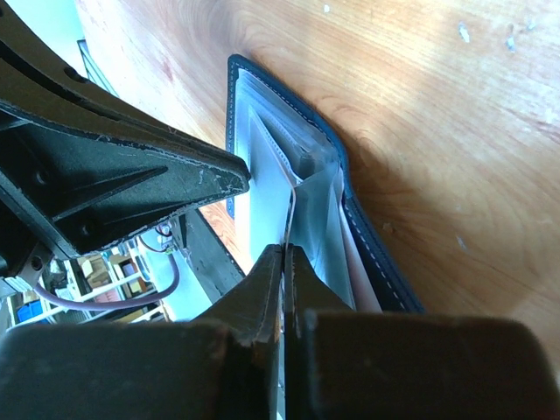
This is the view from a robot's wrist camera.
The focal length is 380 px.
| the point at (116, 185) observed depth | 6.0 inches |
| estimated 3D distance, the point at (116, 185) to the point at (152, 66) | 7.3 inches |
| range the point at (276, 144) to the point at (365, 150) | 1.5 inches |
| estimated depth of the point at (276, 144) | 5.9 inches |
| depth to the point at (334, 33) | 4.6 inches |
